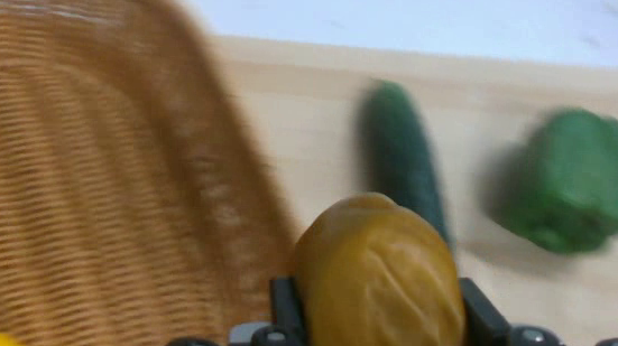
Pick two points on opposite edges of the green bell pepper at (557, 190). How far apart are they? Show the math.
Real size ~ 8.9 cm
Edges: (557, 111), (557, 252)
Size in pixels = 252 - 111 = 141 px
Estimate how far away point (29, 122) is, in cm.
42.1
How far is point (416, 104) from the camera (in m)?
0.46
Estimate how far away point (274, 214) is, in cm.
37.8
